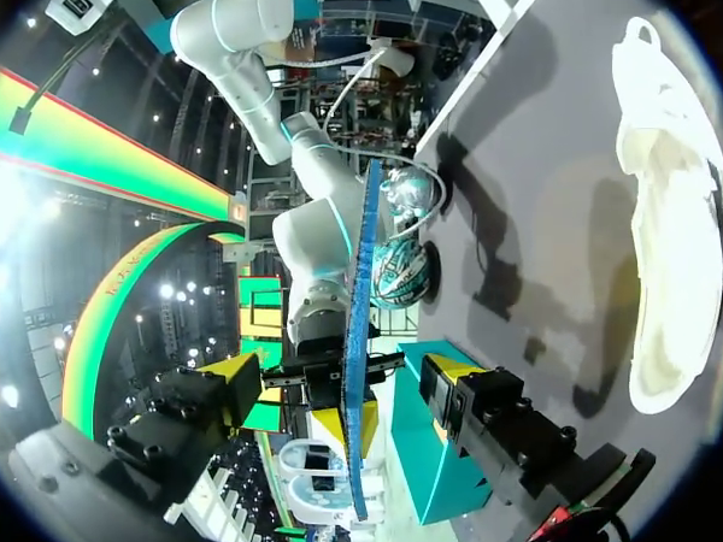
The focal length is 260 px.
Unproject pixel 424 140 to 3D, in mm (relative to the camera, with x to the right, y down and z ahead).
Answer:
(220, -446, 775)

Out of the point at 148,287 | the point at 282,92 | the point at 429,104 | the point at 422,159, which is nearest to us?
the point at 422,159

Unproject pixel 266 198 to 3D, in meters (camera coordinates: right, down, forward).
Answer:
(-0.868, -0.671, 2.172)

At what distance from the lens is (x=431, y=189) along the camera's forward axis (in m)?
0.606

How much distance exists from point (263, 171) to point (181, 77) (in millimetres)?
4977

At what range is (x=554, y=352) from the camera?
0.262 meters

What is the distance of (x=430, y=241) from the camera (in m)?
0.787

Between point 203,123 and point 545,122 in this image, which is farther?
point 203,123

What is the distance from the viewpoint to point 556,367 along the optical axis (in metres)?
0.253

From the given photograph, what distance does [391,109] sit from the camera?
2.505 metres

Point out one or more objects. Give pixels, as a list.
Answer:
- insole [363, 292]

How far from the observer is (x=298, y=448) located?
16.445ft

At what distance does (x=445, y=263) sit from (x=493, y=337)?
0.945ft

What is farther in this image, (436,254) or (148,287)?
(148,287)

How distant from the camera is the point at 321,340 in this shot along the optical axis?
0.240m

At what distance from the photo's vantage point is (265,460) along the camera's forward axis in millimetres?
5656

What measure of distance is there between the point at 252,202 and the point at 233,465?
777.9 centimetres

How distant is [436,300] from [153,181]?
5.182m
